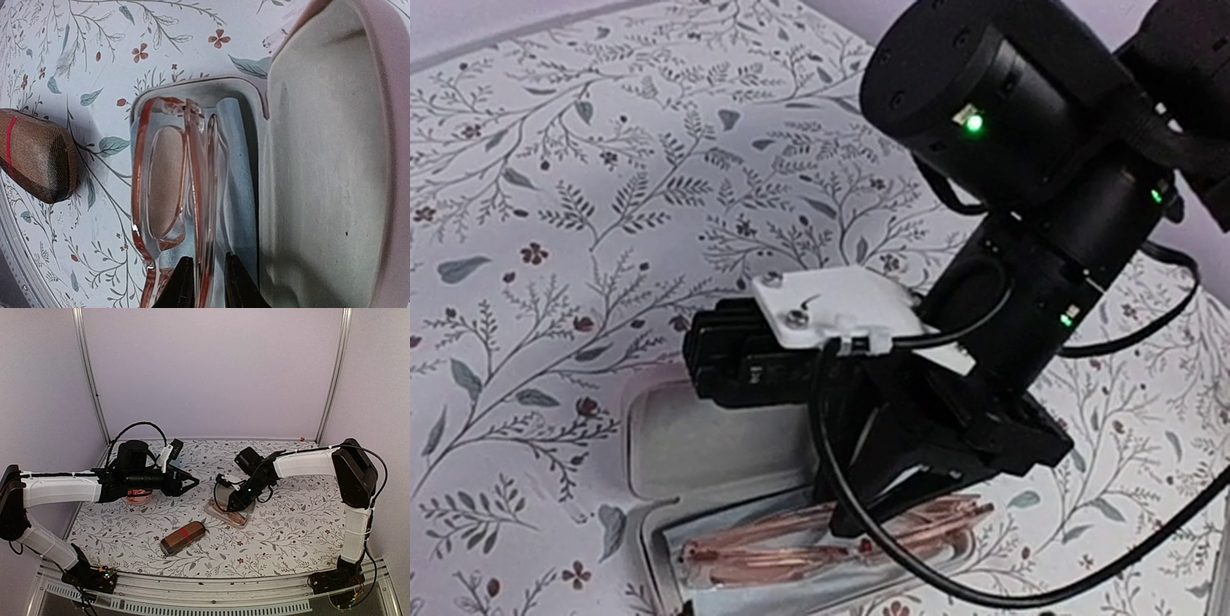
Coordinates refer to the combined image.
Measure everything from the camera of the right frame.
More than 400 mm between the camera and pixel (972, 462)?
nope
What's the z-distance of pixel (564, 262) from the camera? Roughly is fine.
368 mm
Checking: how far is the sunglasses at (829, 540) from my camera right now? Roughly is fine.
295 mm
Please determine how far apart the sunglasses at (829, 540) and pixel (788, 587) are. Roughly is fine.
29 mm
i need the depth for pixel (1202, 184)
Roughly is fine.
187 mm
